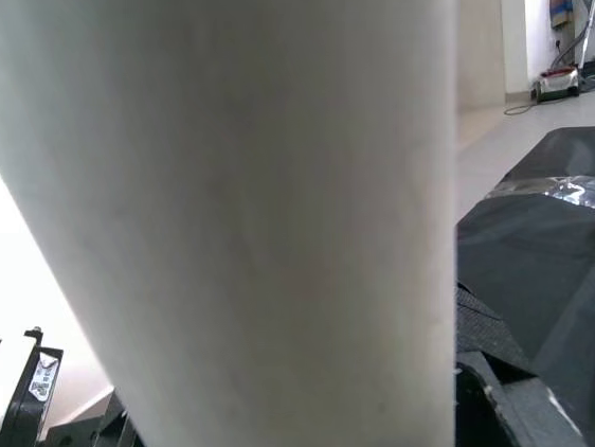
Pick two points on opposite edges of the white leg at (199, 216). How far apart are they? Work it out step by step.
True span: about 5.4 cm
Endpoints: (23, 216), (453, 216)
Span in pixels = 453 - 23 = 430 px
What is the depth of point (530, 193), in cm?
52.6
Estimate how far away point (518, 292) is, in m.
0.384
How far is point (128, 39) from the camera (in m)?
0.039
